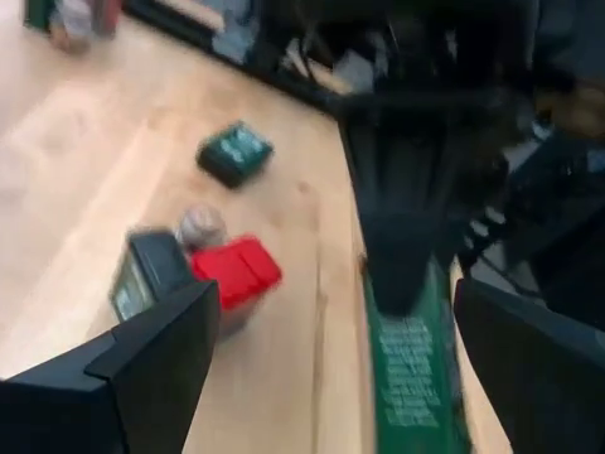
What distance is the spot at pixel (482, 344) from the camera at, in millimeters? Answer in JSON. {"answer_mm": 94}
What distance is the spot at pixel (54, 125) from the camera at, in millimeters? Answer in JSON. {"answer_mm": 404}
What distance is the spot at pixel (5, 276) from the camera at, in millimeters? Answer in JSON. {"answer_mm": 291}
What distance is the spot at pixel (507, 252) from the camera at, in millimeters? Answer in JSON. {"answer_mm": 2420}
What distance is the spot at pixel (356, 392) from the camera at, in millimeters? Answer in JSON. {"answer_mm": 371}
What distance is the spot at pixel (560, 270) from the camera at, in millimeters? Answer in JSON. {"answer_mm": 2270}
Tell me the distance from the viewpoint to the spot at pixel (551, 318). Use millimeters. Answer in JSON. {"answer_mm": 80}
What's the spatial distance between the spot at pixel (54, 125) and the spot at pixel (551, 318), in millimeters? Answer in JSON. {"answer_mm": 456}
